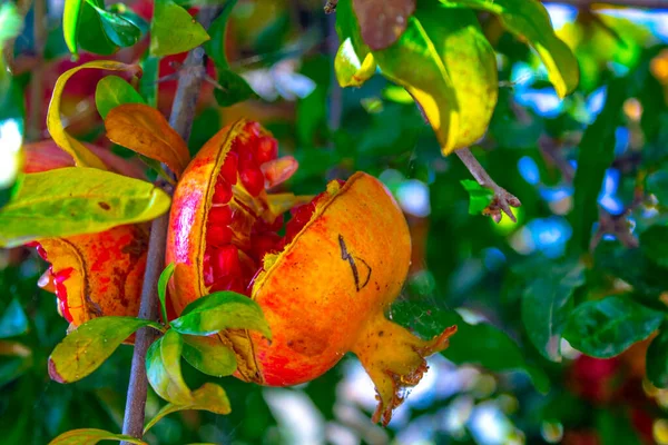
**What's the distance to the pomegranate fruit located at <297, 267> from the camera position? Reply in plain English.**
Roughly 35.5 cm.

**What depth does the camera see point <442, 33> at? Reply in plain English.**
Depth: 33.3 cm.

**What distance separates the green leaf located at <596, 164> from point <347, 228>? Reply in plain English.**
I'd say 19.2 cm.

